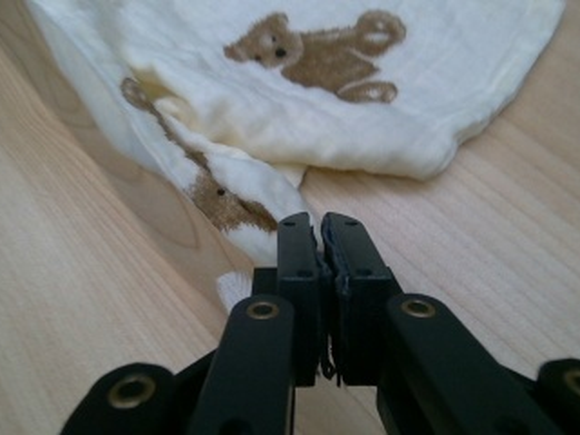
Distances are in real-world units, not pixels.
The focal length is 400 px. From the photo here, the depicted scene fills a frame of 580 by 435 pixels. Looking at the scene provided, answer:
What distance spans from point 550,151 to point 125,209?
0.553ft

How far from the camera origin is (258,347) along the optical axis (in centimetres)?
6.0

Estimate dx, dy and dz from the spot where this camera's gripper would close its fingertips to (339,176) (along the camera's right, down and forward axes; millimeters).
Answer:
(12, -22, 43)

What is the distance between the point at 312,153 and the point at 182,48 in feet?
0.278

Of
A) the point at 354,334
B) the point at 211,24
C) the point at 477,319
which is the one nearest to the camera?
the point at 354,334

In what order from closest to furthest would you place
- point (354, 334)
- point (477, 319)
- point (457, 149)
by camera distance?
point (354, 334)
point (477, 319)
point (457, 149)

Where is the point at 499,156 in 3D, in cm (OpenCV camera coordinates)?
(8.3, -2.4, 15.7)

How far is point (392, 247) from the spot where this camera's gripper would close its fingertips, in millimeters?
43

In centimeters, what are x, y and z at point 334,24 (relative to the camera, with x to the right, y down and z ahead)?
(2.1, -9.3, 18.8)

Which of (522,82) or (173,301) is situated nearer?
(173,301)

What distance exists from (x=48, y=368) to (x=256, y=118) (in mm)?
114

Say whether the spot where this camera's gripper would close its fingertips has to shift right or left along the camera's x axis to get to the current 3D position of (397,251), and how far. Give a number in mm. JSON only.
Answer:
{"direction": "right", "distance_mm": 32}

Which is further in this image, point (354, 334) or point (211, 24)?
point (211, 24)

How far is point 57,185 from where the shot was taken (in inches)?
6.18

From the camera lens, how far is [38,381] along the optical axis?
0.418 feet

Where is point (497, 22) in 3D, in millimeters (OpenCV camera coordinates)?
(97, -92, 185)

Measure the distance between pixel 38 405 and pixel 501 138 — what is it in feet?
0.634

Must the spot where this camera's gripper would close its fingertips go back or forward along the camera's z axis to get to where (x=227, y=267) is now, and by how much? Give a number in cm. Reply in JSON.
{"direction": "forward", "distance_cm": 2.3}

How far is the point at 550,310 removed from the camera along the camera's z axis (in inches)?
5.20

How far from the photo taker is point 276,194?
0.135 meters

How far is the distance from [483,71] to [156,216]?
15.2 cm

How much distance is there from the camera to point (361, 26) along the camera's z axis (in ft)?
0.615

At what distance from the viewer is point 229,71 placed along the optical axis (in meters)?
0.176

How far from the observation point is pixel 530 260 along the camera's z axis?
139 millimetres

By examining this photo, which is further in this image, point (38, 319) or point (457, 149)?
point (457, 149)

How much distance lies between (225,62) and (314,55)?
41 millimetres

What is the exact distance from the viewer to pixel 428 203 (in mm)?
149
